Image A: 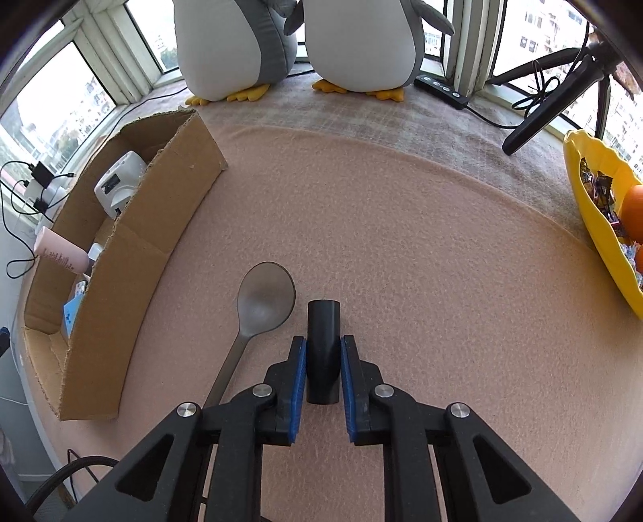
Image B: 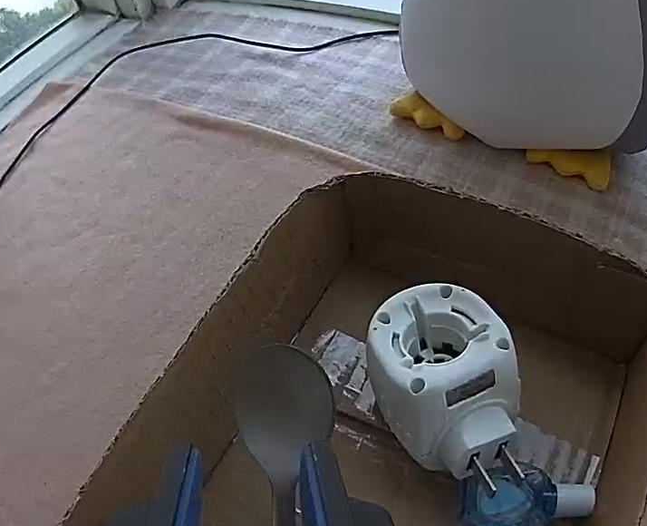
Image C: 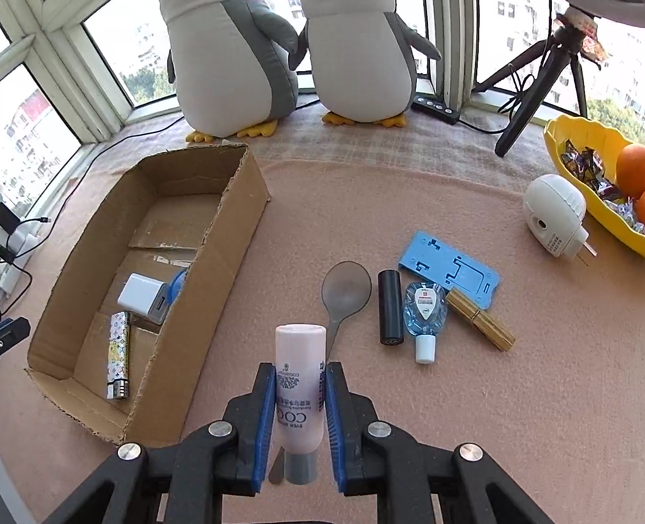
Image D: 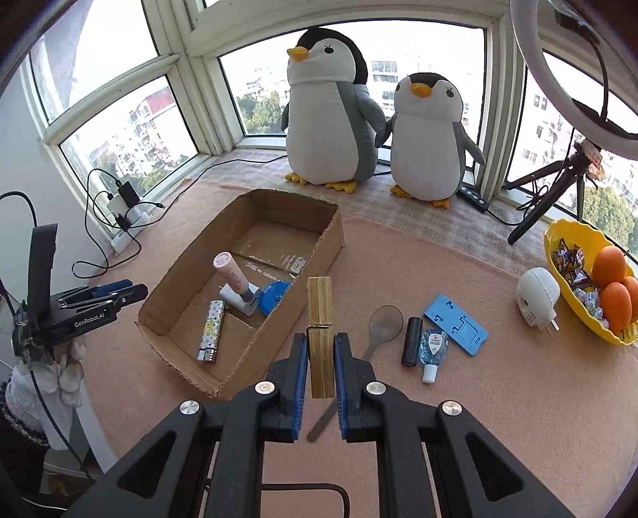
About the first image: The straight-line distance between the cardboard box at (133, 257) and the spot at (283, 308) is 0.109 metres.
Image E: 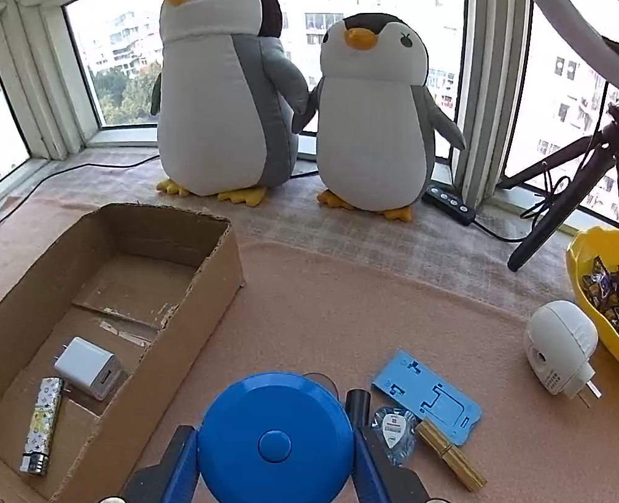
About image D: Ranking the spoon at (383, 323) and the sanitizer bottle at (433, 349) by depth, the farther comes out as the spoon.
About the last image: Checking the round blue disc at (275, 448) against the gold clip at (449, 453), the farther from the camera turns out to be the gold clip.
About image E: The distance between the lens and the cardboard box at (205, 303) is 0.265 metres.
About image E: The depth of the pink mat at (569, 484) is 0.183 metres.
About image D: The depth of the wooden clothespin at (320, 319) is 0.115 metres.
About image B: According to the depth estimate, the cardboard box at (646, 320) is 0.208 metres from the camera.
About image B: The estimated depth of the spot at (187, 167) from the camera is 0.372 metres.
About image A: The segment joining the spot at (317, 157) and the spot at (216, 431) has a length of 0.191 metres.
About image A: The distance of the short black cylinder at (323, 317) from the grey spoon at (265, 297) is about 0.038 metres.
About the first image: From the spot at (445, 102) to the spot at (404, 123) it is 0.079 metres.
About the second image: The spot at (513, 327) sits 0.256 metres from the camera.
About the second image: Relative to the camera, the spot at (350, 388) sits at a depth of 0.246 metres.
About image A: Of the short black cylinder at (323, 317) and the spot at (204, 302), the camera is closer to the short black cylinder at (323, 317).
